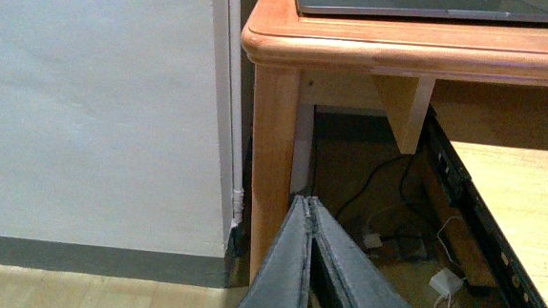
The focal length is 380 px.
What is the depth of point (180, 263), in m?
0.924
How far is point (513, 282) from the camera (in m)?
0.206
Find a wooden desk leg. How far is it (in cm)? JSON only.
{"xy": [277, 84], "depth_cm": 32.4}
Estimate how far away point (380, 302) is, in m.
0.065
